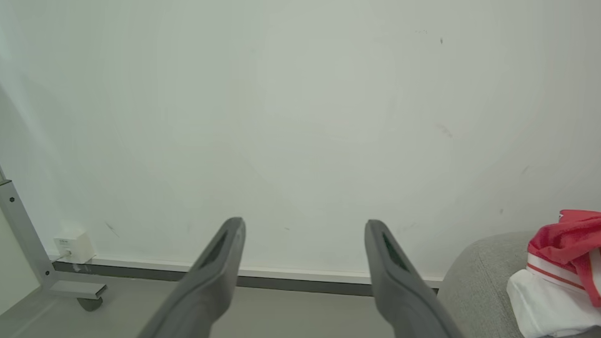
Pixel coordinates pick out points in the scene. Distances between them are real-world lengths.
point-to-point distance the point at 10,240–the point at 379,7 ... 99.1 centimeters
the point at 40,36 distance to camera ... 73.5 centimeters
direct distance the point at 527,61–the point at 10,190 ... 113.9 centimeters
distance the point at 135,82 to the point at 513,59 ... 76.8 centimeters
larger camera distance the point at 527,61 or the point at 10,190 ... the point at 10,190
